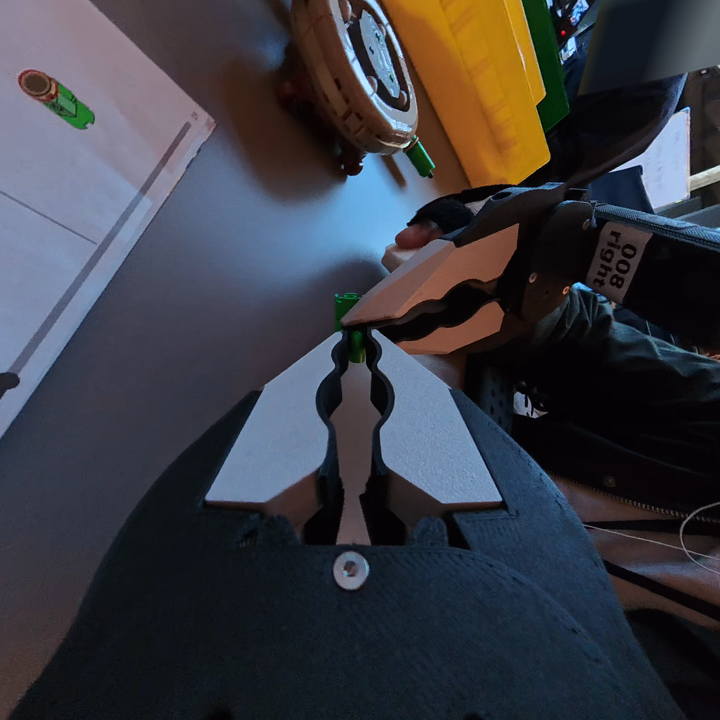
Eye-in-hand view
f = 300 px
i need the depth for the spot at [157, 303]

12.6 cm.

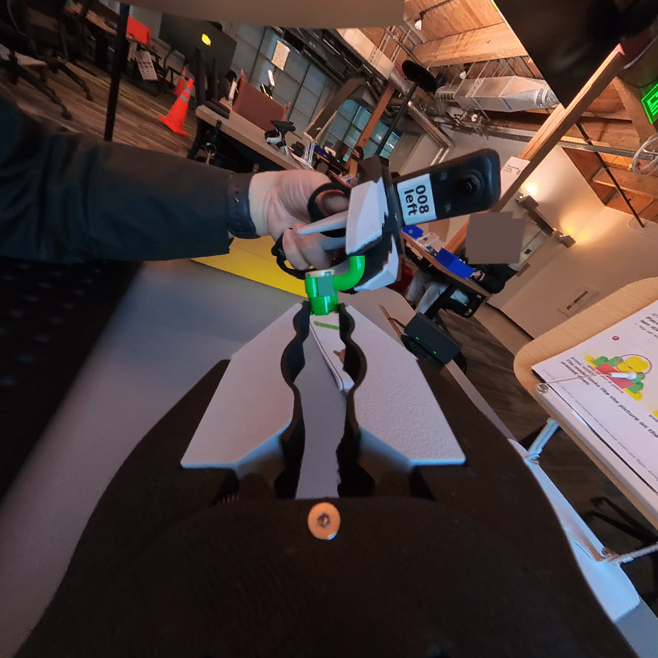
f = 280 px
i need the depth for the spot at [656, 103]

273.3 cm.

